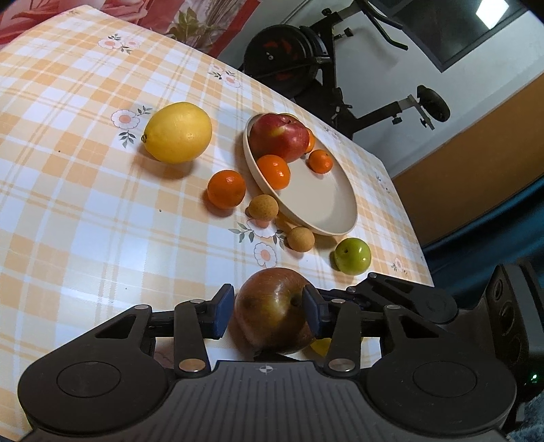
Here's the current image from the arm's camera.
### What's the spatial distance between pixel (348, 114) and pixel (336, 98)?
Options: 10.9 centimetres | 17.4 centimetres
17.4 centimetres

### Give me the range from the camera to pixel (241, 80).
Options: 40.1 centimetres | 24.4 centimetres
40.1 centimetres

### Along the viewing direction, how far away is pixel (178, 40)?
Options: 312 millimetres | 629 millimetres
629 millimetres

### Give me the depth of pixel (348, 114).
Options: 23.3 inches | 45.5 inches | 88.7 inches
45.5 inches

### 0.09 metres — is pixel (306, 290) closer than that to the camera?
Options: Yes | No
No

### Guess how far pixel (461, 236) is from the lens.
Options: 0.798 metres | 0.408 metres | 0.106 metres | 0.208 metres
0.798 metres

